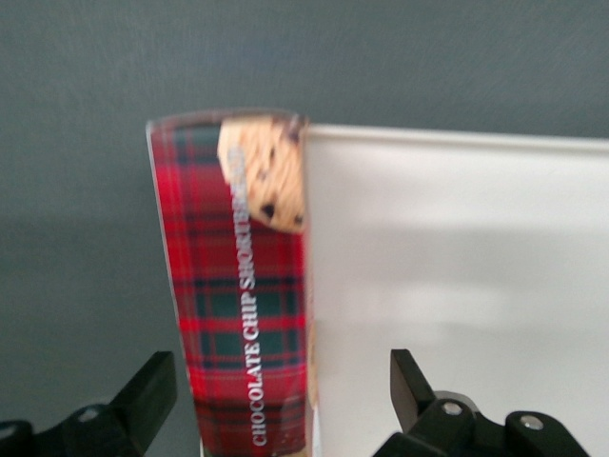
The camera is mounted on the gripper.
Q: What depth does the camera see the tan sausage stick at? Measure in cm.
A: I don't see a tan sausage stick.
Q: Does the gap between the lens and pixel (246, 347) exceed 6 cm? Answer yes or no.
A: Yes
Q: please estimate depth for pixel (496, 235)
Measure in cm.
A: About 19.3 cm
